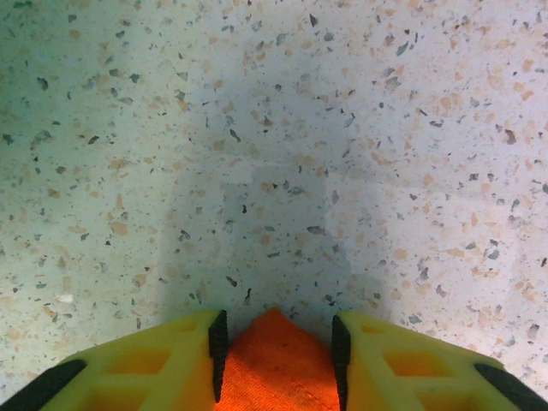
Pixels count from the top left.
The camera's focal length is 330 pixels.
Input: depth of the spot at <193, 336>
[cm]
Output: 7.3 cm
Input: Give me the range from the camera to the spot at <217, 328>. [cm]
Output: 8.1 cm
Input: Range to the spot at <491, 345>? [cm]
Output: 9.5 cm
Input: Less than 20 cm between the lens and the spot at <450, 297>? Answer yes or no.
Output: Yes
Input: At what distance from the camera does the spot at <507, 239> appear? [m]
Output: 0.095 m
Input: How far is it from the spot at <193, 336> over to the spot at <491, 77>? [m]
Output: 0.106 m
